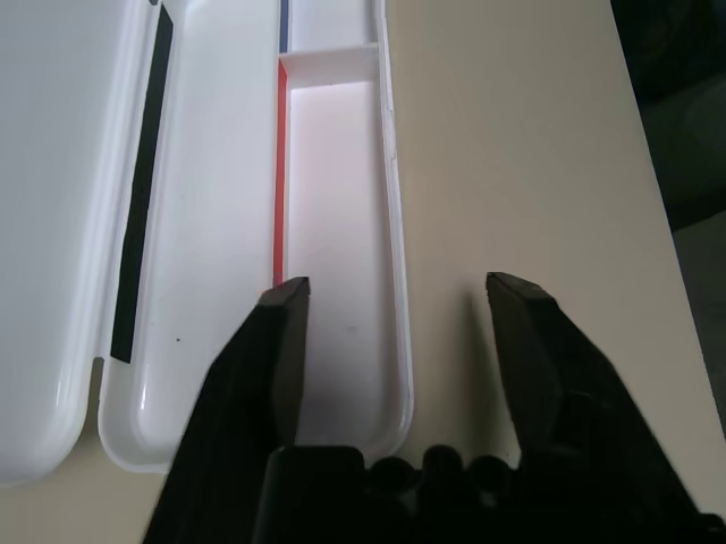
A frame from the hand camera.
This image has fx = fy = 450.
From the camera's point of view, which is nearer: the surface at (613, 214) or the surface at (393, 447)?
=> The surface at (393, 447).
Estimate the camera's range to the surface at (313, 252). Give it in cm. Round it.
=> 15cm.
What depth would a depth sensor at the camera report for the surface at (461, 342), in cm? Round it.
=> 13cm.
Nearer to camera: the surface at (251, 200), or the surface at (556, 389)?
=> The surface at (556, 389).
